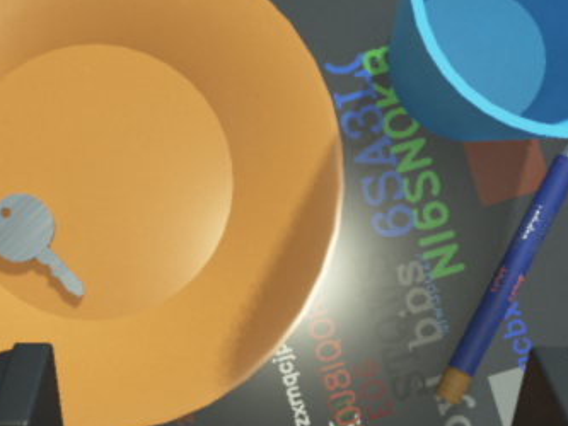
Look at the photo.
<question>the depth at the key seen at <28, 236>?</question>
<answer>approximately 306mm</answer>
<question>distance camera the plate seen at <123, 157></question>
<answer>approximately 314mm</answer>
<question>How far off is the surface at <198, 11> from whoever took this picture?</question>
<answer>approximately 313mm</answer>
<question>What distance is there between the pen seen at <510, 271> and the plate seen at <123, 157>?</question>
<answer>approximately 149mm</answer>
